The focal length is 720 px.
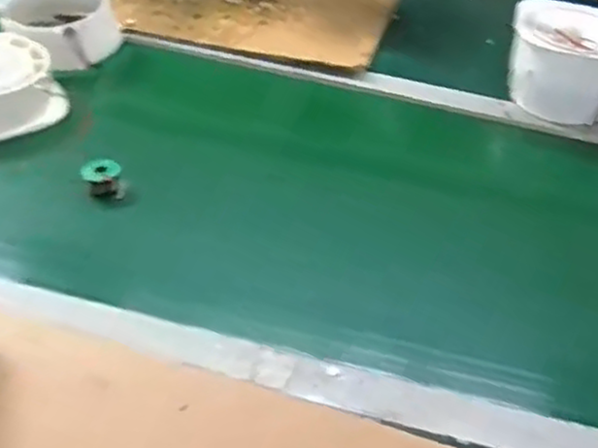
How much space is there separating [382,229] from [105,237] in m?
0.339

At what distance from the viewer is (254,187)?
0.955 metres

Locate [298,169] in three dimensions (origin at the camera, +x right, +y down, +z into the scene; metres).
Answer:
(0.000, -0.073, 0.956)

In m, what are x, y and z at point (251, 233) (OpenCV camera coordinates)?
(-0.060, 0.011, 0.957)

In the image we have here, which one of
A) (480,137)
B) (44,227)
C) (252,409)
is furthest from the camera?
(480,137)

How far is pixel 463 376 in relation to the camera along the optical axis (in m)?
0.867

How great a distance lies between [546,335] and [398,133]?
31.4 cm

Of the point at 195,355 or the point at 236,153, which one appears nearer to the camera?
the point at 195,355

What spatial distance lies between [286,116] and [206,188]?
0.139m

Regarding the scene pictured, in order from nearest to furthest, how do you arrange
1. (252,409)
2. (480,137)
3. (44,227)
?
(252,409) < (44,227) < (480,137)

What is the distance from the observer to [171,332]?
564 mm

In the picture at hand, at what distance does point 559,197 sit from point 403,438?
45.9 centimetres

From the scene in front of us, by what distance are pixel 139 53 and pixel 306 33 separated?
21.5cm

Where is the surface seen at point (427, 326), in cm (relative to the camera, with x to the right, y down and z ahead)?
(16.2, 12.9, 90.5)

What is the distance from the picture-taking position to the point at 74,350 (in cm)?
54.4

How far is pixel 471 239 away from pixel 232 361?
1.480 feet

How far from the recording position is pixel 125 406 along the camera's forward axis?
0.508m

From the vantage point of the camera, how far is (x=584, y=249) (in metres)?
0.819

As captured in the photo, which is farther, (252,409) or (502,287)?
(502,287)

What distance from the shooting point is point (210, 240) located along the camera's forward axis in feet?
3.124

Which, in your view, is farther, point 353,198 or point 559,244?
point 353,198

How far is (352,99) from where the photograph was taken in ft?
3.061

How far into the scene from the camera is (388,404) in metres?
0.531
